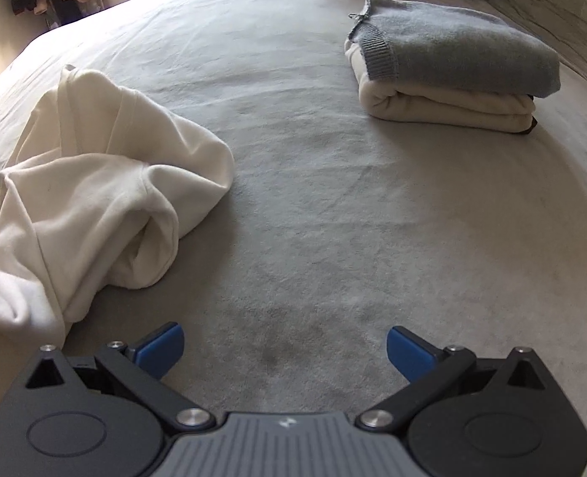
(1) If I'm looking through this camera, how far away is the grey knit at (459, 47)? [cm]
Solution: The camera is 19.9 centimetres from the grey knit at (459, 47).
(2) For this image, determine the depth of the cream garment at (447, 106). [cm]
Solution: Looks like 25.8 centimetres.
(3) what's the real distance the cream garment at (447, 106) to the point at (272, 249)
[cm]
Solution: Somewhere around 21.7 centimetres.
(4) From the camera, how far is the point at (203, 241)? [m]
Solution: It's roughly 0.221 metres from the lens.
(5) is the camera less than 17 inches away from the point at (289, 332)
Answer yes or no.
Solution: yes
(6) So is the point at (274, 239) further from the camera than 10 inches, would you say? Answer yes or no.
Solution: no
